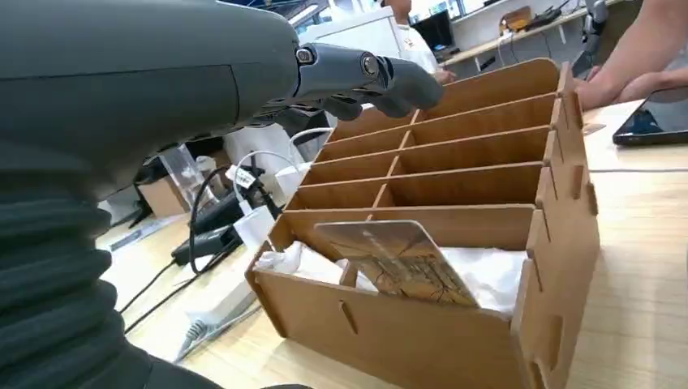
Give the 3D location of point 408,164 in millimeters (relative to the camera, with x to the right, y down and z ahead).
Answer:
(37, -20, 222)

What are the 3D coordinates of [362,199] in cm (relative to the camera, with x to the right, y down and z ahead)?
(0.8, 0.2, 22.7)

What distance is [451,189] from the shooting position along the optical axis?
0.615 ft

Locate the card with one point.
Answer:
(398, 263)

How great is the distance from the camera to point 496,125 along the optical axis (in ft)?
0.654

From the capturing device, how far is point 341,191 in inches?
9.24

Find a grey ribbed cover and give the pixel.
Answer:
(48, 292)

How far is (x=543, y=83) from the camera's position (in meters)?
0.194

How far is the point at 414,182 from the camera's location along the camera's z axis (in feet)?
0.655

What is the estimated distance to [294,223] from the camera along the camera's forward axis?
0.250 m

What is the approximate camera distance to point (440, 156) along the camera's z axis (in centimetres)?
20.7

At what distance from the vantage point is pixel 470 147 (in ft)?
0.636
